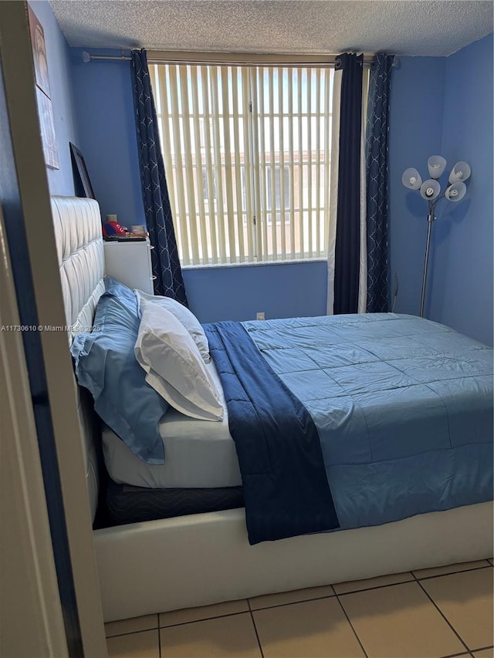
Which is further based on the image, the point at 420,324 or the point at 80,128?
the point at 80,128

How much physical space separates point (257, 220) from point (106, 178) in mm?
1294

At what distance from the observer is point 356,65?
3.80 metres

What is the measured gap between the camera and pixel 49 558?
728mm

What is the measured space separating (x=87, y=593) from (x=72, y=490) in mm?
202

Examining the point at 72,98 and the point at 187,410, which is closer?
the point at 187,410

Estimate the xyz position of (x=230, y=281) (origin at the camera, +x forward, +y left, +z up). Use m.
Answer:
(4.15, 0.15, 0.42)

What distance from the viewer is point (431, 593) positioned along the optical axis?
1685mm

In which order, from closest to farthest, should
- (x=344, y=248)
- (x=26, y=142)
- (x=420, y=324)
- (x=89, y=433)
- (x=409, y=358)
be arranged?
(x=26, y=142) → (x=89, y=433) → (x=409, y=358) → (x=420, y=324) → (x=344, y=248)

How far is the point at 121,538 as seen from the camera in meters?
1.50

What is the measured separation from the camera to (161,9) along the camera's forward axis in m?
2.89

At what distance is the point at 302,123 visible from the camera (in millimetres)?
3979

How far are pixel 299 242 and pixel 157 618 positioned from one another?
3.25 m

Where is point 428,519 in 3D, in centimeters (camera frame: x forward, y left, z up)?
(172, -67, -70)

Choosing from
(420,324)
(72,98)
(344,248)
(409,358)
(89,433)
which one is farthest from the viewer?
(344,248)

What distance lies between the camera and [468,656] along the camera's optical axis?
1.45 m

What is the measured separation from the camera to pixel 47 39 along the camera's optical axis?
2707 millimetres

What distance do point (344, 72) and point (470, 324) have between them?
234 cm

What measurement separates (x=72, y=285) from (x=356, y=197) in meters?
2.98

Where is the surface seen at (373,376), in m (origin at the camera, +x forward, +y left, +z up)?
(2.02, -0.55, -0.21)

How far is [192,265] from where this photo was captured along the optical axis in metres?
4.04

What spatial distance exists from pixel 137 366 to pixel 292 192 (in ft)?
9.58
